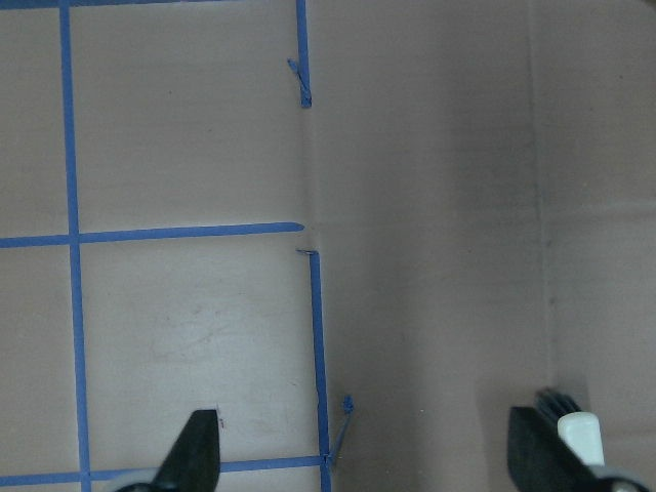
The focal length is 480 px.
I need to know: is the point at (120, 194) over 40cm from the camera? Write 1 for yes and 0 for no.

1

I need to know: is the point at (268, 82) over 30cm from the camera? Write 1 for yes and 0 for no.

1

I need to know: is the point at (414, 251) over 30cm from the camera? Write 1 for yes and 0 for no.

1

I need to know: is the point at (261, 458) over 30cm from the camera? Write 1 for yes and 0 for no.

1

